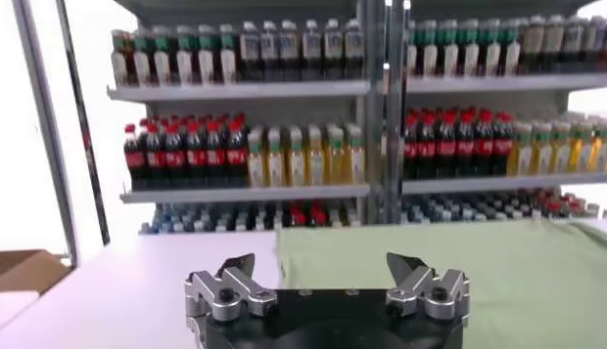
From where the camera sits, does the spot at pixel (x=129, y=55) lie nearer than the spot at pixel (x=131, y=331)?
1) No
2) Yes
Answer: 1) No
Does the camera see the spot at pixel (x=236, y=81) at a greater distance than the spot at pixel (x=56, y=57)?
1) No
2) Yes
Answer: 1) No
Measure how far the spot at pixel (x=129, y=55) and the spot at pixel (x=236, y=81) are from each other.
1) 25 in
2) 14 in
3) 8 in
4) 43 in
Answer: 2) 14 in
